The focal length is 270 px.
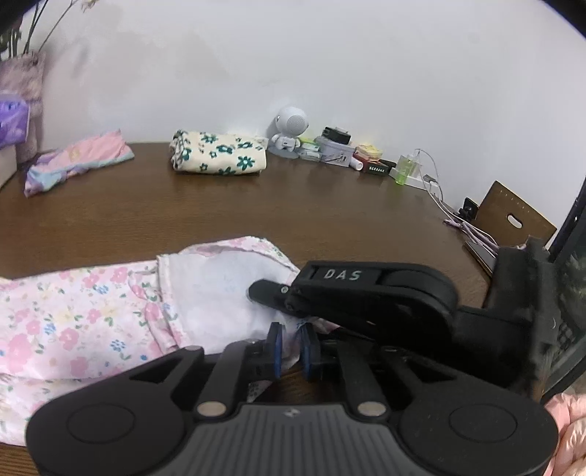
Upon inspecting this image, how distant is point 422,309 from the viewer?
102 millimetres

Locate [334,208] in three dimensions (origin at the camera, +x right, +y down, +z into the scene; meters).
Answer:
(0.073, -0.101, 0.472)

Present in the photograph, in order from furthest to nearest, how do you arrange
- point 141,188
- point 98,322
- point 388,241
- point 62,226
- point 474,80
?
1. point 474,80
2. point 388,241
3. point 141,188
4. point 62,226
5. point 98,322

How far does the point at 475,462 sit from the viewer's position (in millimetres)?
34

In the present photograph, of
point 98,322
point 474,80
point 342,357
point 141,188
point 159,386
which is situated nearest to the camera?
point 159,386

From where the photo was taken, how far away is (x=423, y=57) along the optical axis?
2.164 ft

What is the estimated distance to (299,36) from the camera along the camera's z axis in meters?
0.513

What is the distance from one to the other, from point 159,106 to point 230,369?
0.652m

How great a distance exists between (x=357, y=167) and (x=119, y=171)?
638 millimetres

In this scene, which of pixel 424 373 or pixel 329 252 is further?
pixel 329 252

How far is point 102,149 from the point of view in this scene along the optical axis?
0.382 meters

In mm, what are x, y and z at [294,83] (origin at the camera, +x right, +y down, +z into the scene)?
(5, -483, 607)

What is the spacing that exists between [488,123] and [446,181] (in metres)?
0.434

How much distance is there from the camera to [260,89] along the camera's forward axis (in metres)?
0.583

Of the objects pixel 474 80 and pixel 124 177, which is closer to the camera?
pixel 124 177

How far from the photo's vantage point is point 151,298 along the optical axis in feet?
0.659

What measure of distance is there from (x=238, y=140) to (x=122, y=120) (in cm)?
30.1

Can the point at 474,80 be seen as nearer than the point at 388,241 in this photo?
No

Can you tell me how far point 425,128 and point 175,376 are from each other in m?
1.138

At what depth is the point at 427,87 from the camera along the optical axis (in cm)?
75.3

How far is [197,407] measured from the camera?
5.9 cm

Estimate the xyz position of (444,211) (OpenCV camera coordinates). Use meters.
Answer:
(0.465, -0.166, 0.733)

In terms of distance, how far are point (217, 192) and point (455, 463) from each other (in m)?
0.418
